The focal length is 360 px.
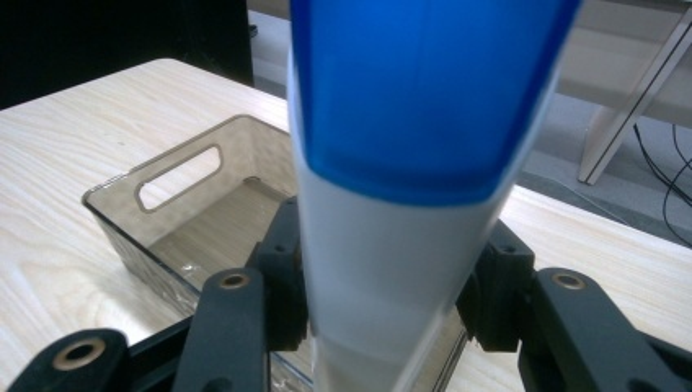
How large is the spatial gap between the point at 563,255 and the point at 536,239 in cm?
2.7

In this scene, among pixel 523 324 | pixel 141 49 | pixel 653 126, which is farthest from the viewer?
pixel 653 126

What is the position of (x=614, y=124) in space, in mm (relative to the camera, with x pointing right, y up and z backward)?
(1070, 286, -1392)

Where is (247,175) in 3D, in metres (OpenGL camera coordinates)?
(-0.103, 0.023, -0.376)

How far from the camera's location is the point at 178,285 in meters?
0.206

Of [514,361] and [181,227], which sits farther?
[181,227]

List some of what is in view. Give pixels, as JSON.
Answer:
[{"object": "end wall", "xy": [175, 175]}]

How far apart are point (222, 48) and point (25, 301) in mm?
1271

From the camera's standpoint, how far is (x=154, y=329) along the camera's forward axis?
25.8cm

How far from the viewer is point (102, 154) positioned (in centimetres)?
40.5

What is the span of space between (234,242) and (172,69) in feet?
1.332

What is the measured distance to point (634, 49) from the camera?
122.1 cm

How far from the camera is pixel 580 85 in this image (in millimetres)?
1349

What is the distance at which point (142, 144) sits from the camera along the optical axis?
0.424 meters

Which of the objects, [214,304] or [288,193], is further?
[288,193]

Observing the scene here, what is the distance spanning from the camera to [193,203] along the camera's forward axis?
1.090 feet

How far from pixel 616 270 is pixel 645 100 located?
1.341 meters

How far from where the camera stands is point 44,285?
27.9 centimetres
